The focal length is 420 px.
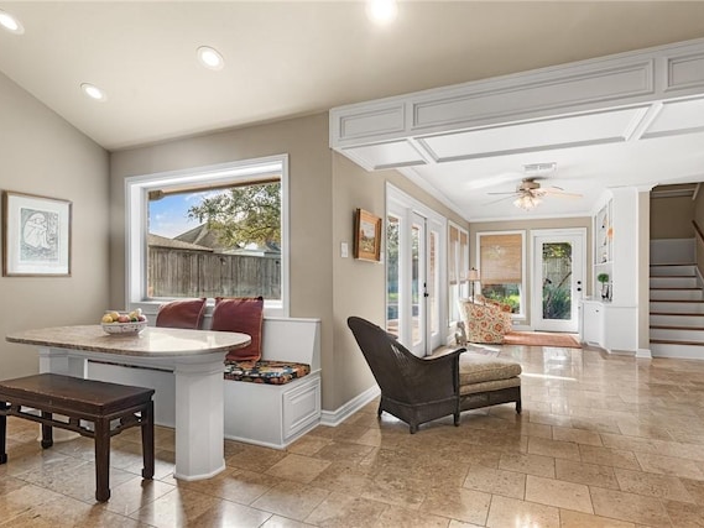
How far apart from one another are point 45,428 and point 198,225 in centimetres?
210

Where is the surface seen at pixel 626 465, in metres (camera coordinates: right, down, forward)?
(1.71, 1.25, 2.60)

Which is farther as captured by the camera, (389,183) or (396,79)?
(389,183)

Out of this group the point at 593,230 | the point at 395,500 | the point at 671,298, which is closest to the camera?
the point at 395,500

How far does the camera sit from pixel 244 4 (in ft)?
7.93

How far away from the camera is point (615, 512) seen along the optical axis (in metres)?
2.08

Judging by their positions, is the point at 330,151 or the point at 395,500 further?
the point at 330,151

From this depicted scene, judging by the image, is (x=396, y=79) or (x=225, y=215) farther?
(x=225, y=215)

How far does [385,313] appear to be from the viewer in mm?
4423

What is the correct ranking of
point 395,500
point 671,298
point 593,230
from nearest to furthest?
1. point 395,500
2. point 671,298
3. point 593,230

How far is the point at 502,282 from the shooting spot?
9.12 metres

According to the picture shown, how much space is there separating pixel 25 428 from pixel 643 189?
296 inches

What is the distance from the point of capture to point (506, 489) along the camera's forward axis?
232cm

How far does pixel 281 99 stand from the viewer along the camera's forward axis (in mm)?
3190

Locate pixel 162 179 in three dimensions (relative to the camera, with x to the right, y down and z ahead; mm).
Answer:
(-1862, -827, 4102)

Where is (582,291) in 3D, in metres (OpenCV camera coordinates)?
(4.60, 0.54, 8.36)

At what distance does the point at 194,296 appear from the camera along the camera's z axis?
164 inches

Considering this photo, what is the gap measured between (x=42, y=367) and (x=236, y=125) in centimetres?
236

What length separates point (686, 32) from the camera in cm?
230

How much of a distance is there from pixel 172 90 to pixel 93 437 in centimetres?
248

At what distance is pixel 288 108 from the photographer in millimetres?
3282

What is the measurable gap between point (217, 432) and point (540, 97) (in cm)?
289

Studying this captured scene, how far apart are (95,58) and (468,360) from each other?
3695 mm
